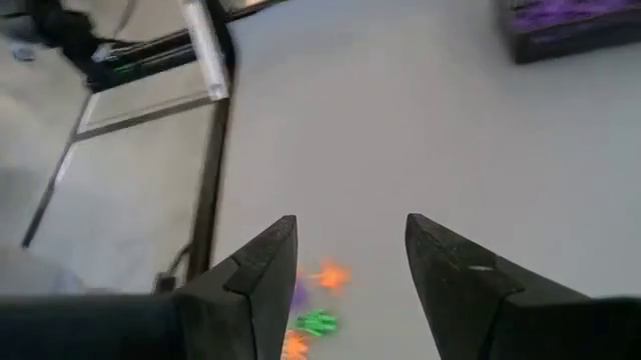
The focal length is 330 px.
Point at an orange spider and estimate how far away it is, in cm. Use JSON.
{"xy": [333, 278], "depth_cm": 28.1}
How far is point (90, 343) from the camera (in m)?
0.04
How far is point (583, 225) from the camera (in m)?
0.25
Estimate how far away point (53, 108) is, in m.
2.22
